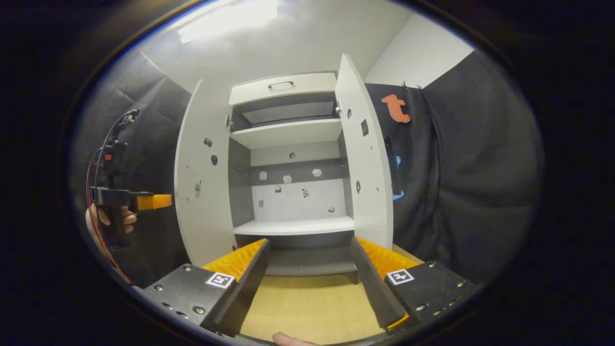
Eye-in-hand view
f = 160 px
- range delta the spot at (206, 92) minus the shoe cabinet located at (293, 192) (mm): -446
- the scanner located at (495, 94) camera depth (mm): not found
